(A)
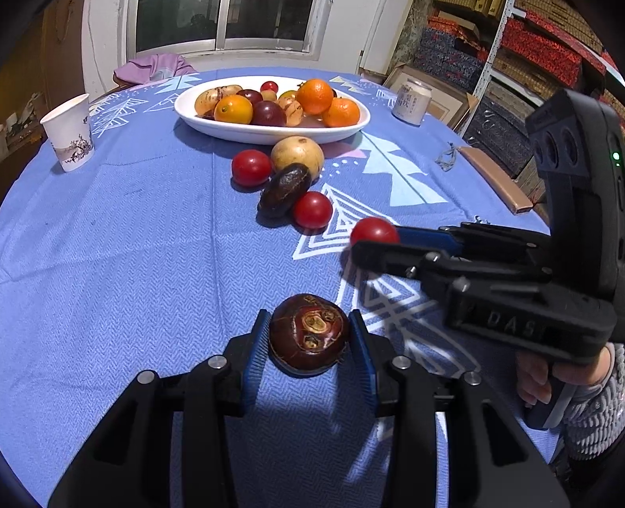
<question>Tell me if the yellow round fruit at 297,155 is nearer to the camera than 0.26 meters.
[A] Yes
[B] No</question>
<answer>[A]</answer>
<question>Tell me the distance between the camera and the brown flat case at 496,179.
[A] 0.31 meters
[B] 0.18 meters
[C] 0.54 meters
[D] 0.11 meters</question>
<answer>[A]</answer>
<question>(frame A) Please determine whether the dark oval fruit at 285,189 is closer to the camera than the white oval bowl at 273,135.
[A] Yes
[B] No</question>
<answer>[A]</answer>
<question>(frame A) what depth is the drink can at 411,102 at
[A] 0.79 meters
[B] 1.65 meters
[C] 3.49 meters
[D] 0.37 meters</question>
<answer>[D]</answer>
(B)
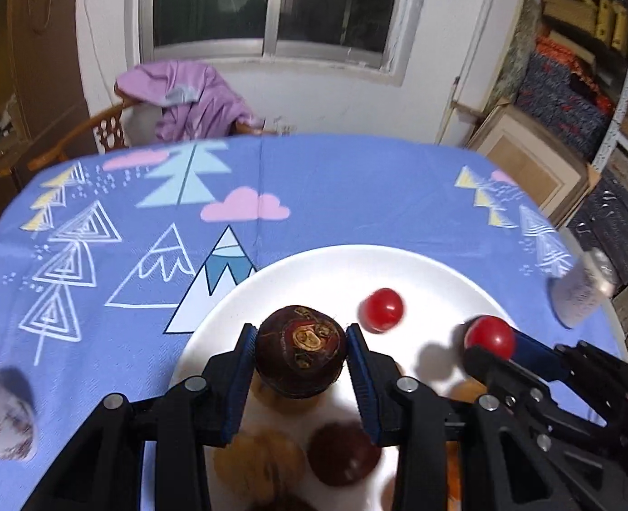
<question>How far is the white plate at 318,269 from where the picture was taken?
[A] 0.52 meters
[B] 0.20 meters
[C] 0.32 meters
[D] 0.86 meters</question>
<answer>[B]</answer>
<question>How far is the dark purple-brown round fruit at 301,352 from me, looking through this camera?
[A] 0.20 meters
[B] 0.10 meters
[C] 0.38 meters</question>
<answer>[B]</answer>
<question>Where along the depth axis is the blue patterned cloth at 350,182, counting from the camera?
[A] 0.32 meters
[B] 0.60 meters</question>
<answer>[A]</answer>
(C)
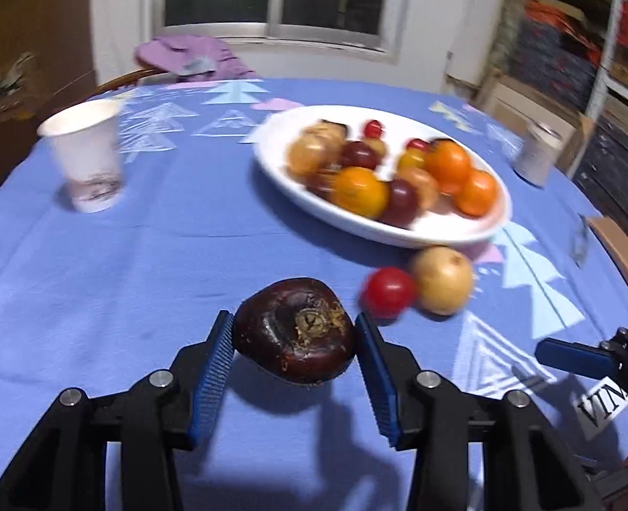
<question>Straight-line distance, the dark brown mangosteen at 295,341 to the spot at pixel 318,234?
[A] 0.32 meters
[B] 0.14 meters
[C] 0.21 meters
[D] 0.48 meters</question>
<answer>[B]</answer>
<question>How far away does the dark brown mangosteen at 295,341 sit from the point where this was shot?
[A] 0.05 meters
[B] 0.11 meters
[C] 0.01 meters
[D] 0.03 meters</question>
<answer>[B]</answer>
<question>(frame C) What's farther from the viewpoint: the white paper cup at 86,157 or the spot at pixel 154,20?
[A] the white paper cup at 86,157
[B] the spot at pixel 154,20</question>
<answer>[B]</answer>
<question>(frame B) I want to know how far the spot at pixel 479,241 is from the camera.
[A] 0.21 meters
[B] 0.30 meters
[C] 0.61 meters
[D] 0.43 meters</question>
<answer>[B]</answer>
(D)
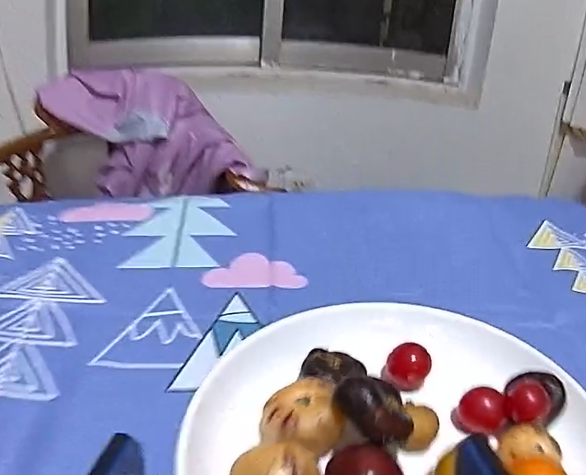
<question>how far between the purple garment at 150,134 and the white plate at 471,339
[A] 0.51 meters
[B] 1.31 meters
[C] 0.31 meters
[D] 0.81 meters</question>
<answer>[D]</answer>
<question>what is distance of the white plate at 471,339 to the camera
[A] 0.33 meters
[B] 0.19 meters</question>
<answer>[A]</answer>
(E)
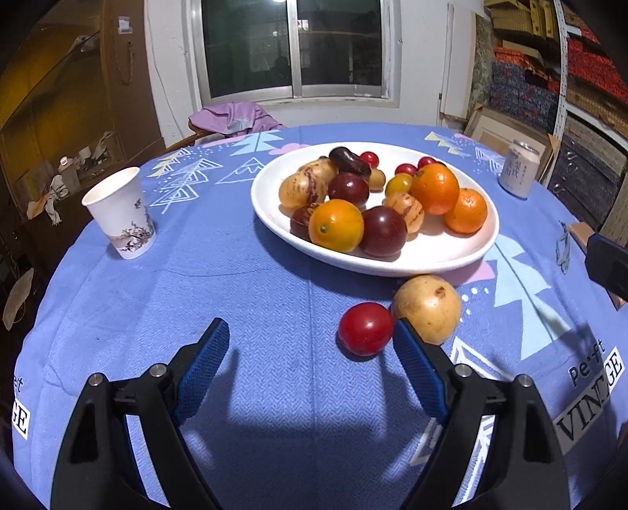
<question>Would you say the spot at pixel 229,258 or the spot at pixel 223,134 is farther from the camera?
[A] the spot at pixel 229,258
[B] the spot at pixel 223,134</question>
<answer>[B]</answer>
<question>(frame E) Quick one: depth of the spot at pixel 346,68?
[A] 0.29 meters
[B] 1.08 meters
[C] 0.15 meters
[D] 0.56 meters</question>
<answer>[B]</answer>
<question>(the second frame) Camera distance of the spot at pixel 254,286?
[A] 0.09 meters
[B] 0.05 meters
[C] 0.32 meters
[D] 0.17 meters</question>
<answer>[D]</answer>
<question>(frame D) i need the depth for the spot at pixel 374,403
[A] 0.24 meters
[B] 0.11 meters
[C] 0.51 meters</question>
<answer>[A]</answer>
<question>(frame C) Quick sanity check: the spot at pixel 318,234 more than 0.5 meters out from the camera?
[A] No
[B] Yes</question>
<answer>[A]</answer>
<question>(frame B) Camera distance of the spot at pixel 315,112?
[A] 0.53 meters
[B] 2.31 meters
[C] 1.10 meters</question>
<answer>[C]</answer>
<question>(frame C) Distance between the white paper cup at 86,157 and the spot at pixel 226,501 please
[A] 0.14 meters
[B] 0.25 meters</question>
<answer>[B]</answer>
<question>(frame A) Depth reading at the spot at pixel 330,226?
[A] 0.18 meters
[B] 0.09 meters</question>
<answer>[A]</answer>
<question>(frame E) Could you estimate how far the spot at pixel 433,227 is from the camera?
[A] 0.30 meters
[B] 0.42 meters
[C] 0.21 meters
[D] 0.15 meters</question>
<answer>[C]</answer>
